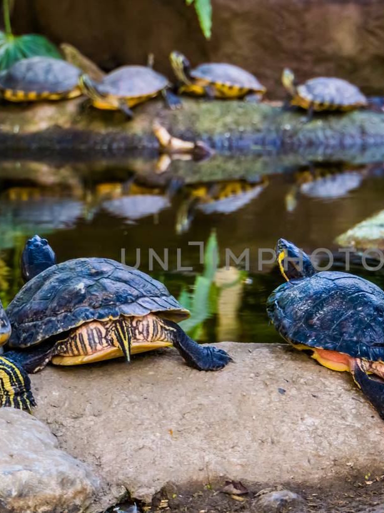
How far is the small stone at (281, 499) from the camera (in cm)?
261.1
